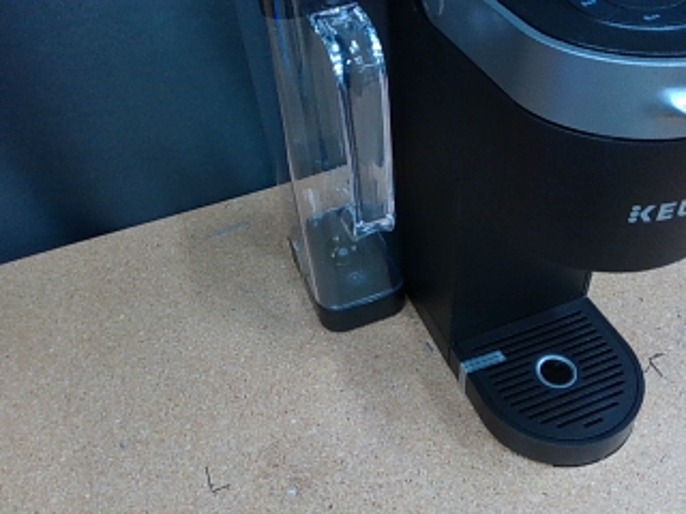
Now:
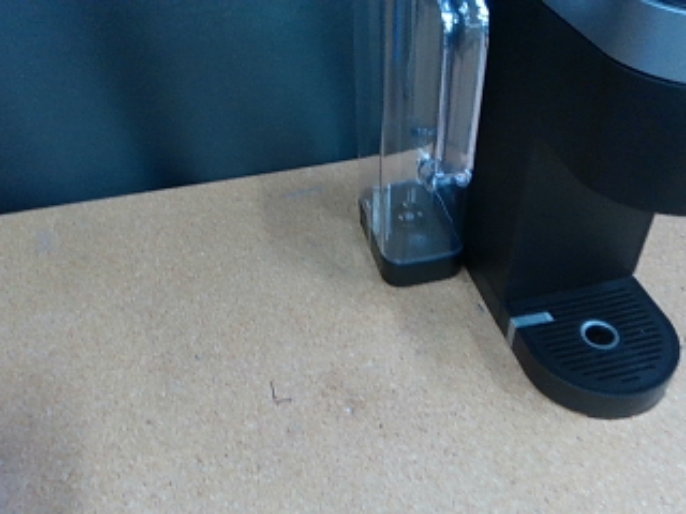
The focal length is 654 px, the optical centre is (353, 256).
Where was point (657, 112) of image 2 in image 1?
[582, 168]
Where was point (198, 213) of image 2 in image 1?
[116, 267]
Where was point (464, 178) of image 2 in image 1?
[387, 222]
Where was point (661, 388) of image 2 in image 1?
[628, 427]
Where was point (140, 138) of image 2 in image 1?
[40, 192]
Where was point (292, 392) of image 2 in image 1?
[230, 477]
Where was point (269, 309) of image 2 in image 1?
[199, 376]
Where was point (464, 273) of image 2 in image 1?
[408, 307]
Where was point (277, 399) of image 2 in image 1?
[214, 487]
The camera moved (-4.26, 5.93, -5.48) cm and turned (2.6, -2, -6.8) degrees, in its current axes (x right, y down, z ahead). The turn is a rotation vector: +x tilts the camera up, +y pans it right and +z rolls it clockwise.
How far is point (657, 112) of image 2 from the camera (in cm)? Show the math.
Match in image 1: (582, 168)
Lens distortion: small
With the camera's turn undone = (582, 168) rotated by (-2.6, 2, 6.8) degrees = (614, 226)
Shift in y = 226 − 112 = 114 px
Pixels from centre = 226 − 256 = -30 px
Depth = (focal length × move down − pixels from centre × move ahead) / shift = (654 × 5.93 − (-30) × (-5.48)) / 114 = (3878.22 − 164.4) / 114 = 3713.82 / 114 = 32.6 cm
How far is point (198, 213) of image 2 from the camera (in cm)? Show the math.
Match in image 1: (116, 267)
Lens distortion: small
With the camera's turn undone = (116, 267) rotated by (-2.6, 2, 6.8) degrees = (140, 270)
Shift in x = 140 − 198 = -58 px
Pixels from centre = 140 − 353 = -213 px
Depth = (focal length × move right − pixels from centre × move ahead) / shift = (654 × (-4.26) − (-213) × (-5.48)) / (-58) = (-2786.04 − 1167.24) / (-58) = -3953.28 / (-58) = 68.2 cm
